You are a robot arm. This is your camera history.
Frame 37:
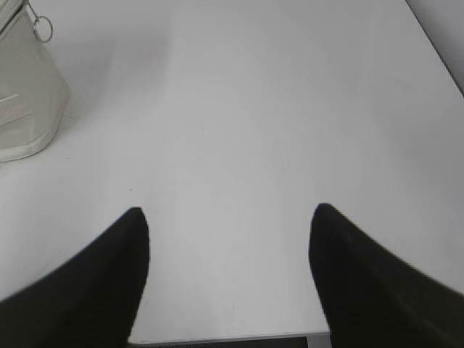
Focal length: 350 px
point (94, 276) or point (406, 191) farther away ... point (406, 191)
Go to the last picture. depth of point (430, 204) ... 0.388 m
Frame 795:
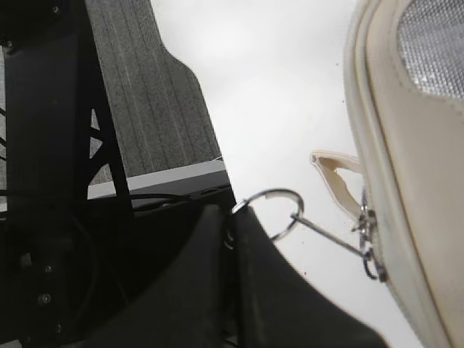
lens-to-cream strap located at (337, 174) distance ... 0.273 m
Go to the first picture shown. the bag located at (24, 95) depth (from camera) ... 0.400 m
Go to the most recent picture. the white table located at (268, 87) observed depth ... 0.318 m
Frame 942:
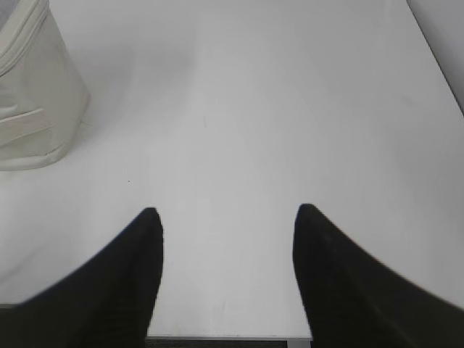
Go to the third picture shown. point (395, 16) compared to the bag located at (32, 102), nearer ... the bag located at (32, 102)
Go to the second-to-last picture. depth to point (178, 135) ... 1.387 m
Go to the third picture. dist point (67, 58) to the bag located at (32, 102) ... 0.098 m
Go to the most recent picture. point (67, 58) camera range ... 0.431 m
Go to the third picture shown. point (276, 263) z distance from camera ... 0.367 m
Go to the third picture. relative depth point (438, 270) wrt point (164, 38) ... -0.218 m
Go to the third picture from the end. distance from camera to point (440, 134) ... 0.439 m
